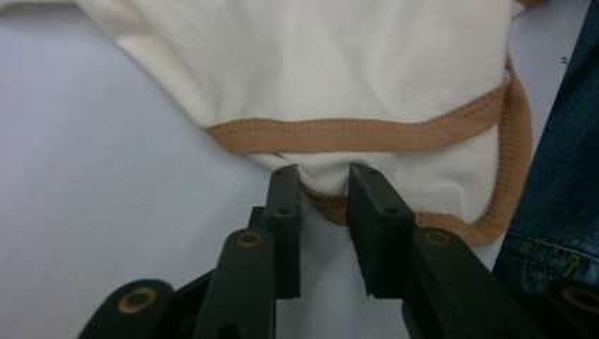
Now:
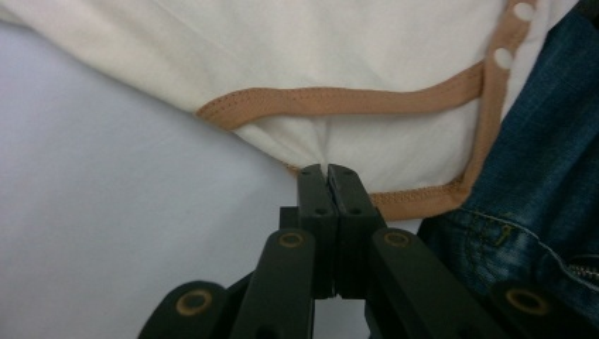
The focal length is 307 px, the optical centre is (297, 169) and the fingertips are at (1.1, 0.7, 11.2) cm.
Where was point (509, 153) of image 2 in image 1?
[566, 173]
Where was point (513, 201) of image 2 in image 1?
[578, 227]
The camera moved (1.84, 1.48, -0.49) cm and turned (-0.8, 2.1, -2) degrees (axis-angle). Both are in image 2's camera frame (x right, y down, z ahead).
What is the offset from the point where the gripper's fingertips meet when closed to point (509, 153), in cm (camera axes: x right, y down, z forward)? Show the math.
Match in image 1: (566, 173)
Lens distortion: small
Corrected for the turn = (566, 173) rotated by (0.8, -2.1, 2) degrees = (546, 178)
Disparity in x = 546 − 509 = 37 px
Pixels from centre = 546 − 297 = 249 px
Depth = (focal length × move right − pixels from centre × move ahead) ÷ disparity = (307 × 1.84 − 249 × (-0.49)) ÷ 37 = (564.88 − (-122.01)) ÷ 37 = 686.89 ÷ 37 = 18.6 cm
Right of the camera ≈ 13.0 cm
Down from the camera ≈ -1.0 cm
Offset = (right, down, depth) − fingertips = (13.0, -1.0, 18.6) − (1.1, 0.7, 11.2) = (11.9, -1.7, 7.4) cm
Is that point where the fingertips would close? no
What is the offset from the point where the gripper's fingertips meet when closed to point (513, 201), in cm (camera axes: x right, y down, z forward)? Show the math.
Match in image 1: (578, 227)
Lens distortion: small
Corrected for the turn = (578, 227) rotated by (0.8, -2.1, 2) degrees = (555, 230)
Disparity in x = 555 − 513 = 42 px
Pixels from centre = 555 − 297 = 258 px
Depth = (focal length × move right − pixels from centre × move ahead) ÷ disparity = (307 × 1.84 − 258 × (-0.49)) ÷ 42 = (564.88 − (-126.42)) ÷ 42 = 691.3 ÷ 42 = 16.5 cm
Right of the camera = (x − centre x) × depth ÷ focal length = (513 − 297) × 16.5 ÷ 307 = 11.6 cm
Down from the camera = (y − centre y) × depth ÷ focal length = (201 − 169) × 16.5 ÷ 307 = 1.7 cm
Offset = (right, down, depth) − fingertips = (11.6, 1.7, 16.5) − (1.1, 0.7, 11.2) = (10.5, 1.0, 5.3) cm
Is that point where the fingertips would close? no
